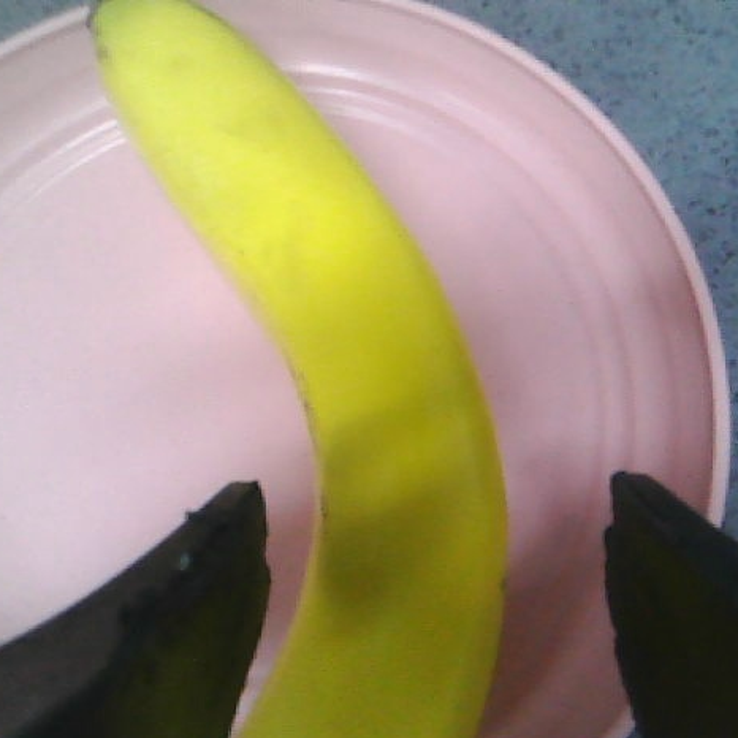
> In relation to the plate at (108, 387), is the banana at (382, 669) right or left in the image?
right
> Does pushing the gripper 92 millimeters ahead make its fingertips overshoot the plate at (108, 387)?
Yes
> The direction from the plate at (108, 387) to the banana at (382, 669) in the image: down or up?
down
